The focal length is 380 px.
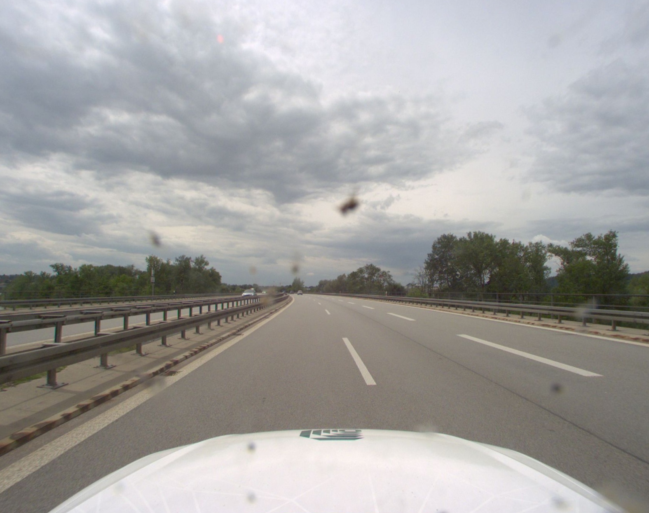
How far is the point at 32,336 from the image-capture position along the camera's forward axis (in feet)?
32.4

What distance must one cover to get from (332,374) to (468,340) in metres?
5.80

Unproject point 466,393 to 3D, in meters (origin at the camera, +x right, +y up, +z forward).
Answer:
(2.05, -1.95, 5.29)

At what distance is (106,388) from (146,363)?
68.0 inches

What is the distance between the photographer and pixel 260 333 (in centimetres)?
1342

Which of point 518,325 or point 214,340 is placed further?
point 518,325

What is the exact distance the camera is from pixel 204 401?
514 centimetres

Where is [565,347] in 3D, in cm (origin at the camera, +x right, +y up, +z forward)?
(587, -220, 901)

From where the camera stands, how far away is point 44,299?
2497 cm

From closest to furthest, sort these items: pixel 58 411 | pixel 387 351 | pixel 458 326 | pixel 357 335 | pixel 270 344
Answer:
pixel 58 411 → pixel 387 351 → pixel 270 344 → pixel 357 335 → pixel 458 326

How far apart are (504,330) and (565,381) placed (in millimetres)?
7649

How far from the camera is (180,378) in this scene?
6.57 meters

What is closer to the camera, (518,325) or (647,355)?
(647,355)

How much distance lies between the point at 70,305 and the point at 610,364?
32.4m

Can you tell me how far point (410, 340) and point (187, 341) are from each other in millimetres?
6438

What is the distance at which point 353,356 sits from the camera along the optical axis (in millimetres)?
8405

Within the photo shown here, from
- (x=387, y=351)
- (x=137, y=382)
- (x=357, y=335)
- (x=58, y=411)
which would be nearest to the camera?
(x=58, y=411)

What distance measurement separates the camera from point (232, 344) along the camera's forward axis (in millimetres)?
10723

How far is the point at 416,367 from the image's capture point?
23.6 feet

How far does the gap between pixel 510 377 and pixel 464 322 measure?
1058cm

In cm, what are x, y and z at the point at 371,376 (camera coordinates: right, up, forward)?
(82, -207, 642)

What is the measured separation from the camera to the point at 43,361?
15.8 feet

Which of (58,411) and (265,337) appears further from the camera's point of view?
(265,337)
